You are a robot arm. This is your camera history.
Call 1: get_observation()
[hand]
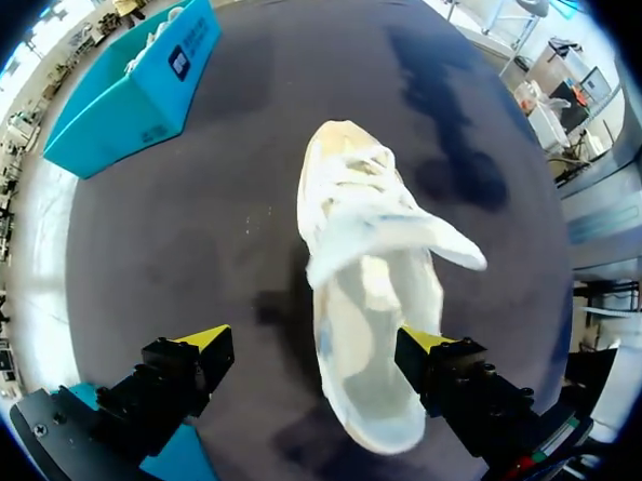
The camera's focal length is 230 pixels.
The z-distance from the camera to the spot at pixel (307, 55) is 11.7 inches.
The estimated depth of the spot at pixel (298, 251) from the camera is 9.2 inches.
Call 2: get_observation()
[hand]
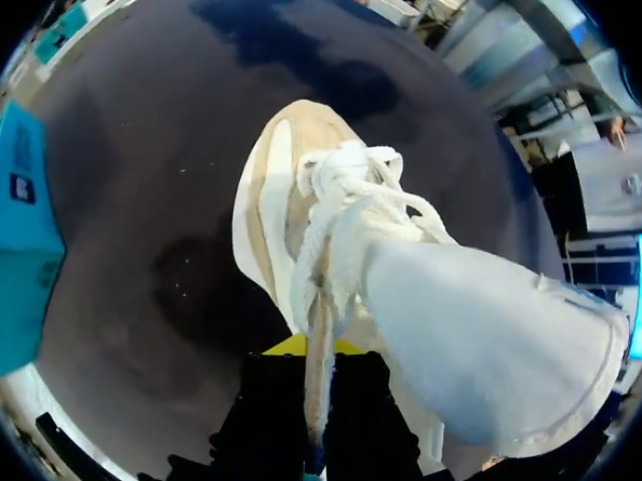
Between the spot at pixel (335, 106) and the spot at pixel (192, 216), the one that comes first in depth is the spot at pixel (192, 216).
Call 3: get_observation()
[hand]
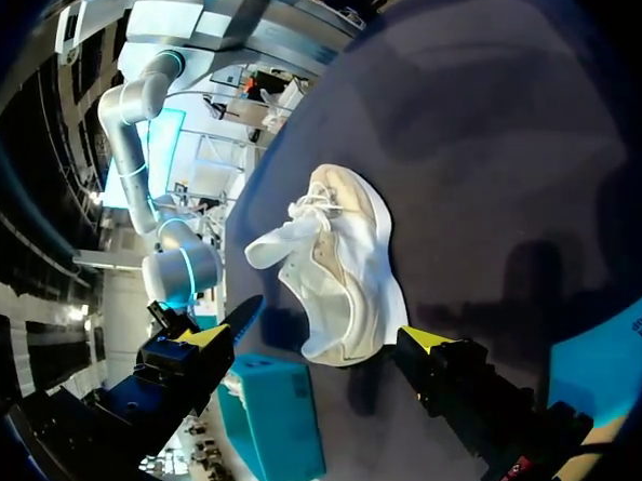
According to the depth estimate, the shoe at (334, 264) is 9.1 inches from the camera.
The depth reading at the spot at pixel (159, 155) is 63.7 inches.
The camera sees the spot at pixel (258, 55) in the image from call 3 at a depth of 24.8 inches.
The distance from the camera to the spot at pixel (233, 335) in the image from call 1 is 8.6 inches.
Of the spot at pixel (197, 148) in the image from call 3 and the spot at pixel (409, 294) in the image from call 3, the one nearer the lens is the spot at pixel (409, 294) in the image from call 3.
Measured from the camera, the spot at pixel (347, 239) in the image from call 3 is 9.9 inches away.
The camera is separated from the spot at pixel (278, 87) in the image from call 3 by 87.6 inches.
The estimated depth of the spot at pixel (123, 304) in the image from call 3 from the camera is 180.5 inches.
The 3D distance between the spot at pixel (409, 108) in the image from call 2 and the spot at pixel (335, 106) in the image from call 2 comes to 4.0 inches.
